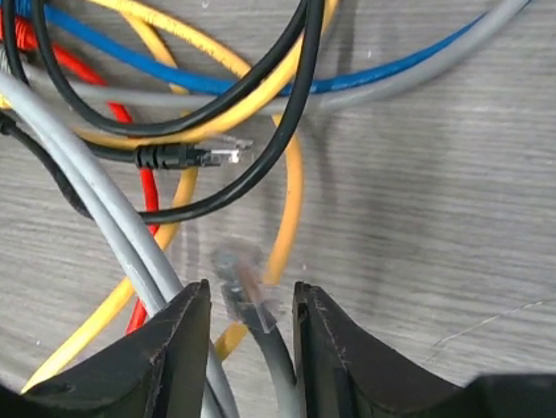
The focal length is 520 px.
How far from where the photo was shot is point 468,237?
18.3 centimetres

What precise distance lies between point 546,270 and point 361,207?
0.066 metres

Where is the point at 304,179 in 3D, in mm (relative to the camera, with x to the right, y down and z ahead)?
(10, -11, 202)

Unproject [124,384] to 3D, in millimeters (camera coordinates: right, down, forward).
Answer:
(-22, 26, 73)

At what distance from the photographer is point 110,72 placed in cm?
22.8

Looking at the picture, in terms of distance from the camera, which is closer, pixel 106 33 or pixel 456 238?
pixel 456 238

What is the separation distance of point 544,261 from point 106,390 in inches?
6.08

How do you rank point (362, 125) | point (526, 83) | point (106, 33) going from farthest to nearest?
point (106, 33) > point (362, 125) > point (526, 83)

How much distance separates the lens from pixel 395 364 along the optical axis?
0.280 feet

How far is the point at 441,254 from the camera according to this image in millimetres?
187

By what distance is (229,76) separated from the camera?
0.207 meters

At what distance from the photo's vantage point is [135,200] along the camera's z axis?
23.6 cm

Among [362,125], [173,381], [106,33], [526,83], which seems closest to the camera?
[173,381]

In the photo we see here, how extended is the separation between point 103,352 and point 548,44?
0.513ft

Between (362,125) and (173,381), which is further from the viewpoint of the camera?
(362,125)

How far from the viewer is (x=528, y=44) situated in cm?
16.6

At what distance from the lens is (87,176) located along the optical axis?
0.495 feet

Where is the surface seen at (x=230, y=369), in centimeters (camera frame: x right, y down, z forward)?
(-2.2, 7.3, 23.2)

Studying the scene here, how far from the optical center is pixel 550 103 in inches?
6.54

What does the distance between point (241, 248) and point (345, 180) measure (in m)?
0.053

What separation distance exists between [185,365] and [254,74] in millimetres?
111

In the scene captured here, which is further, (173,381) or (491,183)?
(491,183)

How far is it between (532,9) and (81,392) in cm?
16.7
